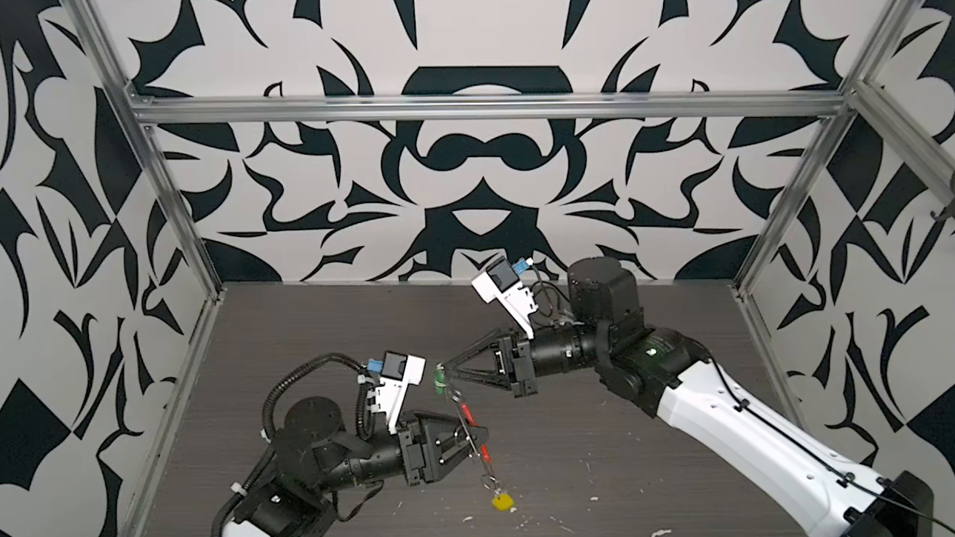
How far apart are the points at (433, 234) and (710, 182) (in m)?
0.555
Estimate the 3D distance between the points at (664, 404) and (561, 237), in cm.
69.4
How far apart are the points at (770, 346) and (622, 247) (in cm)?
37.4
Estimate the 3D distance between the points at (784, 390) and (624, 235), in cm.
44.3
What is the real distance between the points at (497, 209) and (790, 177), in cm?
56.3
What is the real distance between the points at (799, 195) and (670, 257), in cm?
26.1
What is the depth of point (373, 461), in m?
0.612
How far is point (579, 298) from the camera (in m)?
0.589
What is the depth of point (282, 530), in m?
0.547
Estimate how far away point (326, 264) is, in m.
1.239
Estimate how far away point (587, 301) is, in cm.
58.4
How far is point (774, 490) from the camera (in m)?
0.487
